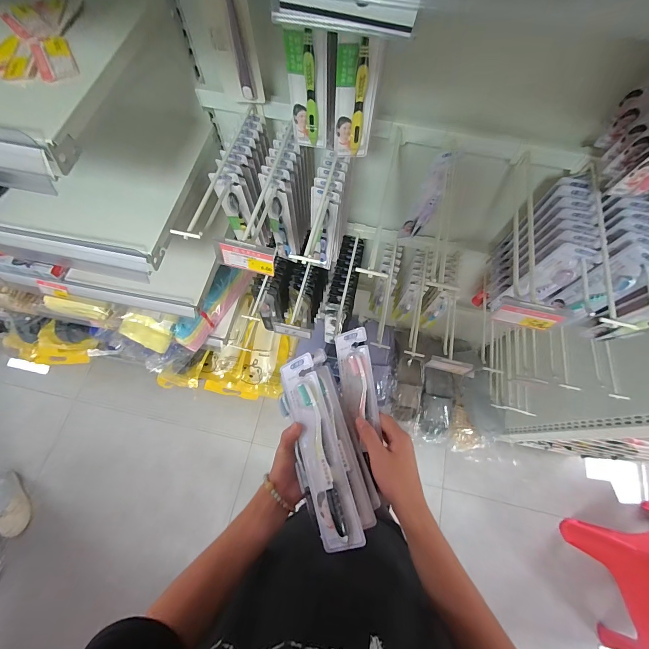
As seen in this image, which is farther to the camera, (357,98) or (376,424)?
(376,424)

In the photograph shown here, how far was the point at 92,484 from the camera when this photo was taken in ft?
4.363

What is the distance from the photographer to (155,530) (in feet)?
4.345

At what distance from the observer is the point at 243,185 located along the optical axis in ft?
1.682

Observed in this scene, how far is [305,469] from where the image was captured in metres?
0.426

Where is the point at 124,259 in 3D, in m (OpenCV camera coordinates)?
(-0.467, -0.151, 0.752)

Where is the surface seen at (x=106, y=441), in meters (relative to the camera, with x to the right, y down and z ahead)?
(-0.934, 0.500, 1.380)

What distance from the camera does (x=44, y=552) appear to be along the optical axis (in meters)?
1.243

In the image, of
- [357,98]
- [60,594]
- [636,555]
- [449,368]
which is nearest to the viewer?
[357,98]

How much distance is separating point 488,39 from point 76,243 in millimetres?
840

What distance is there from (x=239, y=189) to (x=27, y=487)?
5.065 ft

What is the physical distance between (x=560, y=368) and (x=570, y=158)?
1.291ft

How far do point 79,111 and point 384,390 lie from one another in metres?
1.136

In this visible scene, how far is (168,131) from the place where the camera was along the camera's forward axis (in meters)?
0.607

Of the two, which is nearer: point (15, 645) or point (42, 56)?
point (42, 56)

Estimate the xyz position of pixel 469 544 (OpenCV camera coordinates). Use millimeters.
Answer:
(561, 853, 1247)

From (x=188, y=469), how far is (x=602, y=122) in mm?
1645

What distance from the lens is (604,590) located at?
111.2 cm

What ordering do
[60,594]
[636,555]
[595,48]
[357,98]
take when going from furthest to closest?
[60,594] → [636,555] → [595,48] → [357,98]

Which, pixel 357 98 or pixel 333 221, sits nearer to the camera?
pixel 357 98

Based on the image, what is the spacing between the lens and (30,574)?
3.980 ft

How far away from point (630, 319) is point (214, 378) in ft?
3.897

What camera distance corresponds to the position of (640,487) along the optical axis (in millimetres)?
1564
